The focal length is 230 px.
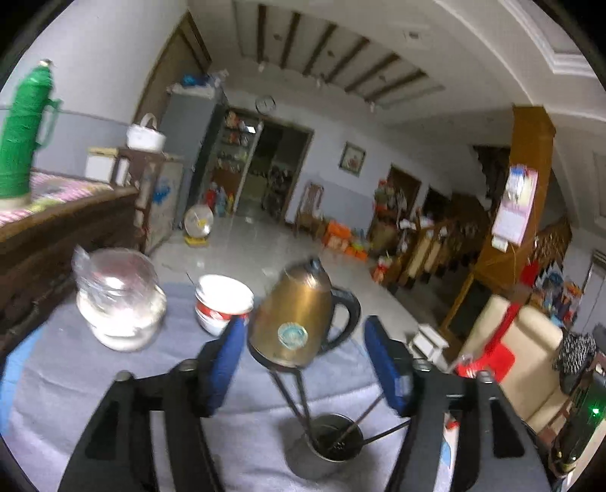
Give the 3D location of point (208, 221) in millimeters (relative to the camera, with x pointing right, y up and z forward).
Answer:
(-992, 413, 2327)

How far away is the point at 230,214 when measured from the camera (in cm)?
409.3

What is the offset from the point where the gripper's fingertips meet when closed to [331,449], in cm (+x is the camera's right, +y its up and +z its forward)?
(3.8, -19.8, 8.4)

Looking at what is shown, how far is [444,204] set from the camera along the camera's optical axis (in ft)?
15.71

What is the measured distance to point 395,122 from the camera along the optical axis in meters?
3.56

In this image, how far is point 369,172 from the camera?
434.2 centimetres

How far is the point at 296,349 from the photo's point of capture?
1.305ft

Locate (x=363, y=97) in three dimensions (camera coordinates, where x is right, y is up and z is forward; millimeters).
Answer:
(1058, 2746, 3135)

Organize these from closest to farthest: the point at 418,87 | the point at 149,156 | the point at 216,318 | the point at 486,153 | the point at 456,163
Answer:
the point at 216,318 → the point at 149,156 → the point at 418,87 → the point at 486,153 → the point at 456,163

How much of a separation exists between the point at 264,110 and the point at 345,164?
73.82 inches

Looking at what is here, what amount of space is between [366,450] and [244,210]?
4613 mm

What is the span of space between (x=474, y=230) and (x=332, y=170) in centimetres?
280.7

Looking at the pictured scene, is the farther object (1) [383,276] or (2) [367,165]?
(2) [367,165]

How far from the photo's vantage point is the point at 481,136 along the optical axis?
101.21 inches

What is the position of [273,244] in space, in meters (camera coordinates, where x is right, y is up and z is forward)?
(-0.390, 0.227, 3.294)

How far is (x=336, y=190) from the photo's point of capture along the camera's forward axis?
4.40 meters

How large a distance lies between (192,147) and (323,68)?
2196 mm

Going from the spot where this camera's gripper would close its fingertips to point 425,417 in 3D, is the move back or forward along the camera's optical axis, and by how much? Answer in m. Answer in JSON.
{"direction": "back", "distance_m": 0.076}

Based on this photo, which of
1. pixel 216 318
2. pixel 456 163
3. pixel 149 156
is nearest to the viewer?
pixel 216 318

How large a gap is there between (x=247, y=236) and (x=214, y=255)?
998mm

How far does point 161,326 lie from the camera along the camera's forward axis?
16.05 inches

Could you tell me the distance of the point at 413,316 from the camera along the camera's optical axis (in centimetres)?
245.8

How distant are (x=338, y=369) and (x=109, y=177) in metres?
1.63

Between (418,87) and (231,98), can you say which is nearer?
(418,87)

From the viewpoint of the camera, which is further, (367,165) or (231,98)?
(367,165)

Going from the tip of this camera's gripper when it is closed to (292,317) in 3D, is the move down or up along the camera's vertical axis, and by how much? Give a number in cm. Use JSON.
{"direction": "down", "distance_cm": 6.2}

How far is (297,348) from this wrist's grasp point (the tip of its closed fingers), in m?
0.29
